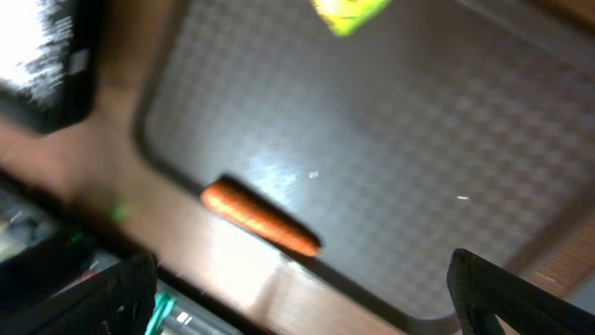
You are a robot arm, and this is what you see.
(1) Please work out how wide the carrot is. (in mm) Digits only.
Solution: 34
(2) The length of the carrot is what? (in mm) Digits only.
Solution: 135
